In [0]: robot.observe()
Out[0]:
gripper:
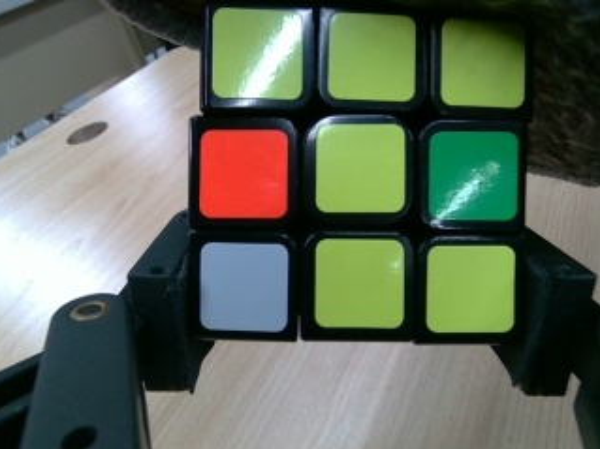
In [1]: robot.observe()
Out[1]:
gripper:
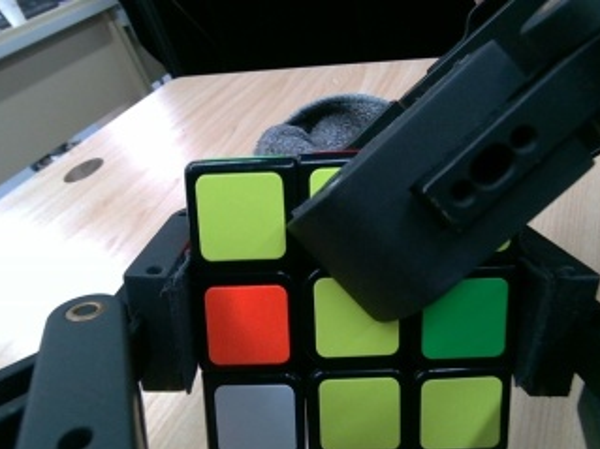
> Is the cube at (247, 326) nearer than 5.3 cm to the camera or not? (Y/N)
N
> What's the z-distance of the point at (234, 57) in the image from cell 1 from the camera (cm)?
139.2 cm
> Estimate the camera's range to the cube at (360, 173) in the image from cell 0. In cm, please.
7.5 cm
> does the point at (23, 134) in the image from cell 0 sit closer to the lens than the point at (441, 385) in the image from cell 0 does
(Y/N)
N
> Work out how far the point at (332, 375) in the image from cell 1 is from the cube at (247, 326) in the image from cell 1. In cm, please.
2.0 cm
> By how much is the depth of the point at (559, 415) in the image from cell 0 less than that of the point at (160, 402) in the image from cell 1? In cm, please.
5.3 cm
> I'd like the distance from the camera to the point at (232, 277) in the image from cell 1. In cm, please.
8.1 cm
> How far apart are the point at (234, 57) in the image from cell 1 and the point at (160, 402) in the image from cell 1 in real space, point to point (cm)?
136.8 cm
